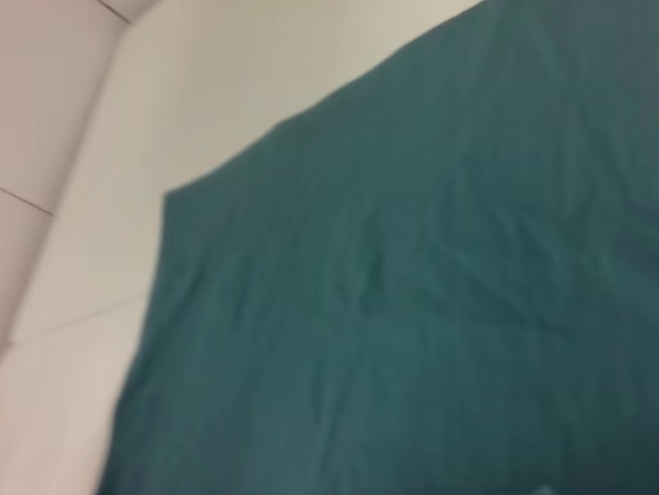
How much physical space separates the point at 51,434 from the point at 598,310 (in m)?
0.560

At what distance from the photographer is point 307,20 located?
27.52 inches

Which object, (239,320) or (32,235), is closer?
(239,320)

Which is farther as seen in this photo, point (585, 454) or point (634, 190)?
point (634, 190)

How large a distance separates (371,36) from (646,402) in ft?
1.343

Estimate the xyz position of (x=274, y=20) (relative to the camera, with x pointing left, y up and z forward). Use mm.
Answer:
(61, 253, 758)

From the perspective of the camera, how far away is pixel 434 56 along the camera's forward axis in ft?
1.700

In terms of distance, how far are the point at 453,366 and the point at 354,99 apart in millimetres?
279

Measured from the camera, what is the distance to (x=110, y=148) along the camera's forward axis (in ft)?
3.126

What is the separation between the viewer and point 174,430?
20.85 inches

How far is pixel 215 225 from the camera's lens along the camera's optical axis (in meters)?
0.639

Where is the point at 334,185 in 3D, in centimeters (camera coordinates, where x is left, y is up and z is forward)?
(-0.4, 4.9, 53.4)

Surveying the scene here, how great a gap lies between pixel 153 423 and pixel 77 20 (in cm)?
76.4

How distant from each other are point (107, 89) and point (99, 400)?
1.985 feet

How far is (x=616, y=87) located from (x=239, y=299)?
32.1 cm

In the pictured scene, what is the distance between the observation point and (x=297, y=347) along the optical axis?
0.474m

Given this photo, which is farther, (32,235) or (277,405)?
(32,235)

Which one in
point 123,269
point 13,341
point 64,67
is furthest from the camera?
point 64,67

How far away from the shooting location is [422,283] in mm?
419

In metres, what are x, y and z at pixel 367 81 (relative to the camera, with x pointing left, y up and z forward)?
(-0.032, 0.140, 0.569)

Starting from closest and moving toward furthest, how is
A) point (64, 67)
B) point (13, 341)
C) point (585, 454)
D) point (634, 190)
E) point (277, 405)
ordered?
point (585, 454)
point (634, 190)
point (277, 405)
point (13, 341)
point (64, 67)

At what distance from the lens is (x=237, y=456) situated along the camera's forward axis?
1.530 ft

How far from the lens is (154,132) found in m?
0.861
